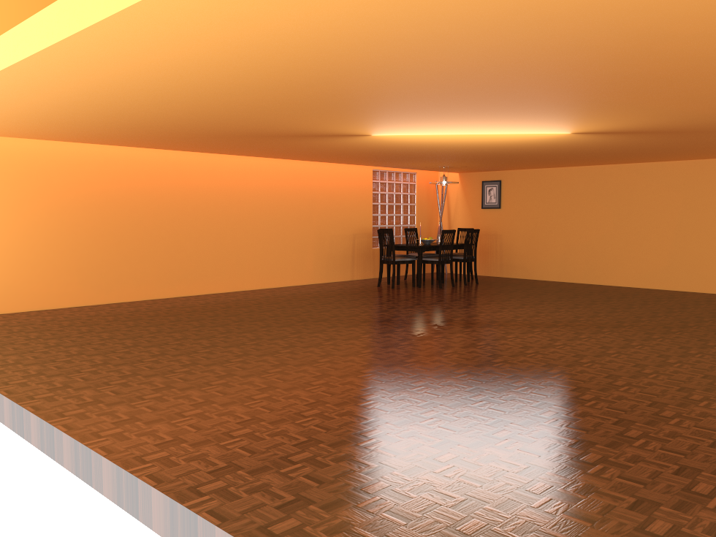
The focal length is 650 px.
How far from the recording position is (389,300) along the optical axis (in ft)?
24.8

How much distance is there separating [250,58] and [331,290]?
5738 millimetres

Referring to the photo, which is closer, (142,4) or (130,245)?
(142,4)

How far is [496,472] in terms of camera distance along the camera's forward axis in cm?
250

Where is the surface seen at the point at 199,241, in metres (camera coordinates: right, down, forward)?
(-1.97, -0.34, 8.02)

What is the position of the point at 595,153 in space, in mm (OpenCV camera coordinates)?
(2749, -1334, 7511)

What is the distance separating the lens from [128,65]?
3156 mm

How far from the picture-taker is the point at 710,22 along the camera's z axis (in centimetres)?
246

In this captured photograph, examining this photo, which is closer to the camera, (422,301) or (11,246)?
(11,246)

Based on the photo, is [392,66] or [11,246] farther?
[11,246]

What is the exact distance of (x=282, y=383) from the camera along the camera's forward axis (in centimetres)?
380

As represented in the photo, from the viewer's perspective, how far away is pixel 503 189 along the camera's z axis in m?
10.4

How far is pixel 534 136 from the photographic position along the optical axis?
594 centimetres

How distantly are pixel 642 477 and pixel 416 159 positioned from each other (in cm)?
634

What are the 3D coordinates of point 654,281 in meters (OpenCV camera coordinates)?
(4.03, 0.18, 8.84)

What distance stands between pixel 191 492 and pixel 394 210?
28.0ft

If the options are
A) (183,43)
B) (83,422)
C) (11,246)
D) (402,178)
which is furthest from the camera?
(402,178)

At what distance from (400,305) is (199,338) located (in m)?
2.62

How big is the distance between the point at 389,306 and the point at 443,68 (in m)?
4.11

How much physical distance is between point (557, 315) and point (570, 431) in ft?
11.8

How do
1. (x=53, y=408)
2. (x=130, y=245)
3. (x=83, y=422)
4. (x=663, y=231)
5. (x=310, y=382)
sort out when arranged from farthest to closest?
1. (x=663, y=231)
2. (x=130, y=245)
3. (x=310, y=382)
4. (x=53, y=408)
5. (x=83, y=422)

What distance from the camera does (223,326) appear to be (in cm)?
575

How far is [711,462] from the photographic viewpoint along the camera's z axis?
2.60 meters
